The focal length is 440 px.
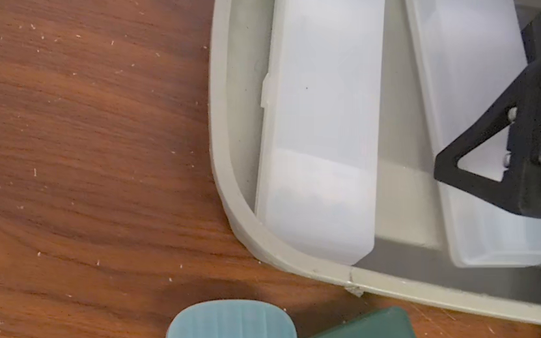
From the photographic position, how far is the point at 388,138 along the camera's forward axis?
33.3cm

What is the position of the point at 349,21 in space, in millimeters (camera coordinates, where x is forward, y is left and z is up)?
(322, -48, 85)

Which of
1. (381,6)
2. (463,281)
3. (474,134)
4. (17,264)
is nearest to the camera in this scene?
(17,264)

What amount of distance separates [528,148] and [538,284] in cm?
14.0

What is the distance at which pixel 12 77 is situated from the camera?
0.883ft

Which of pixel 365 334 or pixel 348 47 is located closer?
pixel 365 334

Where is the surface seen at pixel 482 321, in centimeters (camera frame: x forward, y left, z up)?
(30.2, -14.2, -9.8)

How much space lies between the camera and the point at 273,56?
302 millimetres

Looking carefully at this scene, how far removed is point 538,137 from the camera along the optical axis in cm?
23.2

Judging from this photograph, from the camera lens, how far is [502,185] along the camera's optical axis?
0.245 m

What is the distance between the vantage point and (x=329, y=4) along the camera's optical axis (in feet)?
1.056

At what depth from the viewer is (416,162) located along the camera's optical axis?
333 mm

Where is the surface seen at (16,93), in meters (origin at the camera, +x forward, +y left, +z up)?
(0.266, 0.156, 0.042)

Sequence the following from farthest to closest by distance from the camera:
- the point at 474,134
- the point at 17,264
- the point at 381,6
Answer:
the point at 381,6, the point at 474,134, the point at 17,264

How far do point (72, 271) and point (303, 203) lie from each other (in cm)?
14.0

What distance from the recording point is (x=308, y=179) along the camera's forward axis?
0.271 meters

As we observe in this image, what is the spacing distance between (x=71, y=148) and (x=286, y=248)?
0.477 ft

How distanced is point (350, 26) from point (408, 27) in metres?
0.075

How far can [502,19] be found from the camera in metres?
0.361

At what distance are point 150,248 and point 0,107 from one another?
12.1 cm

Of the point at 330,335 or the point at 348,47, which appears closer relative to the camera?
the point at 330,335

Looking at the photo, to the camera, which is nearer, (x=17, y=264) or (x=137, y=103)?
(x=17, y=264)

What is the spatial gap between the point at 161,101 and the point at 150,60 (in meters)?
0.028
